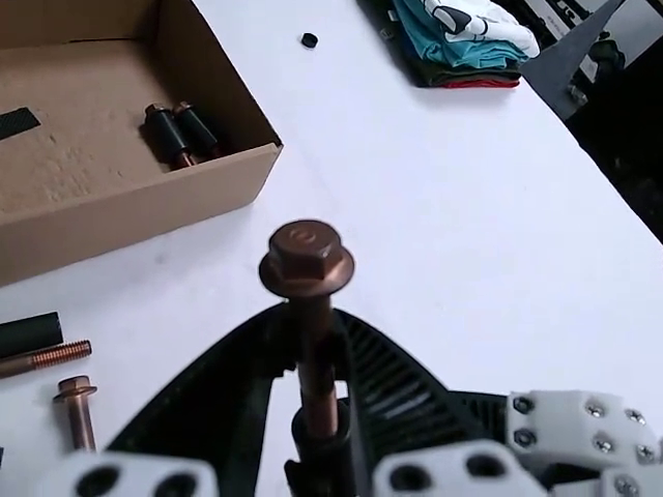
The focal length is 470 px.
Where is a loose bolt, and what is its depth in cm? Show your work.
Pixel: (76, 407)
Edge pixels: (74, 448), (75, 376)
Size in the image = √((75 − 74)² + (448 − 376)²) = 72 px
Physical size ≈ 3.5 cm
Depth = focal length × physical size ÷ size in the image = 470 × 3.5 ÷ 72 = 22.8 cm
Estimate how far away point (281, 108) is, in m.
0.423
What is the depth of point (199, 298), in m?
0.303
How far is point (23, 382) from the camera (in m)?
0.243
